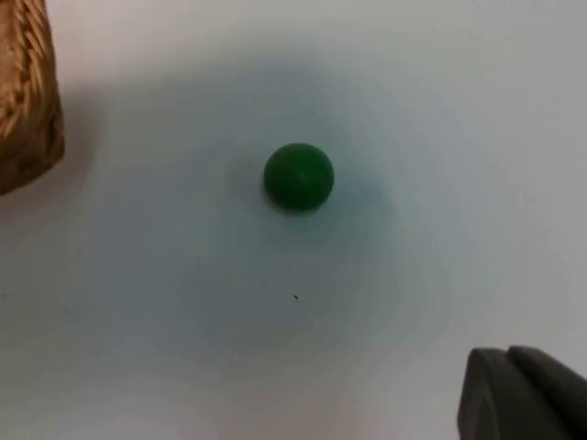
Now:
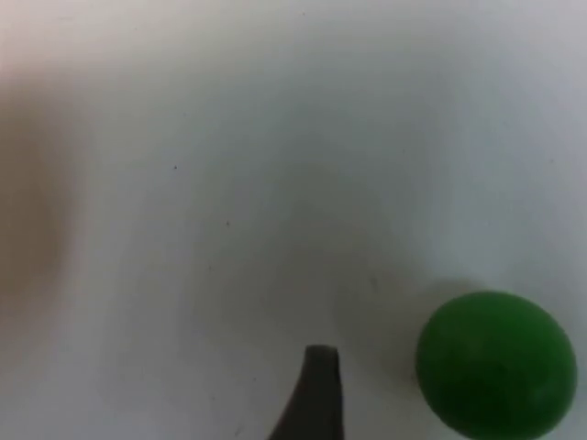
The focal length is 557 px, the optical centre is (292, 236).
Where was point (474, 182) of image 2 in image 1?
[299, 119]
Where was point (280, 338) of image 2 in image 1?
[207, 193]
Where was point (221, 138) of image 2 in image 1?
[177, 109]
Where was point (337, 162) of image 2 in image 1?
[234, 115]
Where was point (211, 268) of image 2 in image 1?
[172, 165]
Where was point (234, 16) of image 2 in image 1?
[183, 59]
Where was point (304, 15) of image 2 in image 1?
[216, 57]
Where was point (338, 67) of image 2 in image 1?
[233, 76]
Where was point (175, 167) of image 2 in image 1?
[154, 122]
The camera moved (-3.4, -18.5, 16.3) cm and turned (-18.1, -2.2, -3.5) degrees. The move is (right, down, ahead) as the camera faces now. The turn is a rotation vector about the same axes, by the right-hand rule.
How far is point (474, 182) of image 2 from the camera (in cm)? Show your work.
In image 1: (299, 119)
Lens distortion: small
Without the rotation = (299, 119) rotated by (18.1, 2.2, 3.5) degrees = (337, -84)
Parallax in y = -84 - 182 = -266 px
Pixels from centre = -84 - 236 = -320 px
Depth = (focal length · move down - pixels from centre · move ahead) / parallax = (557 · (-18.5) - (-320) · 16.3) / (-266) = (-10304.5 - (-5216)) / (-266) = -5088.5 / (-266) = 19.1 cm
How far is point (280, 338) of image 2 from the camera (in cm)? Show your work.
In image 1: (207, 193)
Lens distortion: small
Without the rotation = (207, 193) rotated by (18.1, 2.2, 3.5) degrees = (232, 1)
Parallax in y = 1 - 338 = -337 px
Pixels from centre = 1 - 236 = -235 px
Depth = (focal length · move down - pixels from centre · move ahead) / parallax = (557 · (-18.5) - (-235) · 16.3) / (-337) = (-10304.5 - (-3830.5)) / (-337) = -6474 / (-337) = 19.2 cm
